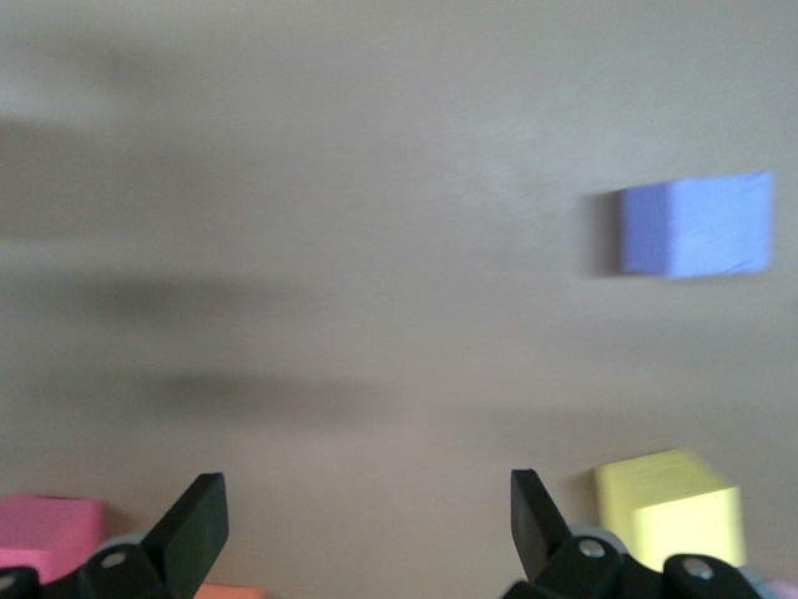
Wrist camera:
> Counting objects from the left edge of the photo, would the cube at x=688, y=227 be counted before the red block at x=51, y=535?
No.
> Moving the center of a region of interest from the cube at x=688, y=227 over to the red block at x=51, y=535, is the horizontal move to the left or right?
Left.
